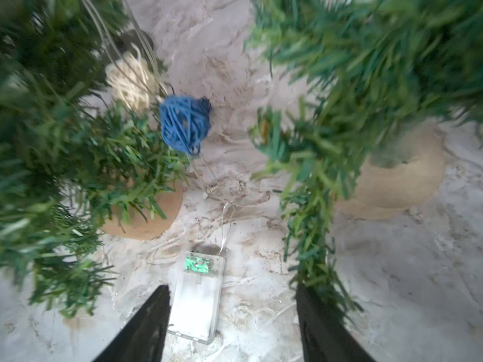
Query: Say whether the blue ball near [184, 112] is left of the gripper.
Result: Yes.
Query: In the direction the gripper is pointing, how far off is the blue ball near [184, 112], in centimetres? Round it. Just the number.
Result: 6
